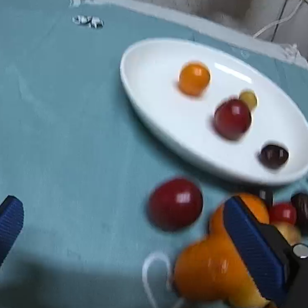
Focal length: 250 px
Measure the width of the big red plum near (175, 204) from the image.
It's about 1.6 inches across.

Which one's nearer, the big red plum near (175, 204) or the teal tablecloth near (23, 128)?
The big red plum.

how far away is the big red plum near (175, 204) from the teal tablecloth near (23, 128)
That's roughly 5.5 inches.

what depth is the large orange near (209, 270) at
Roughly 4.7 inches from the viewpoint.

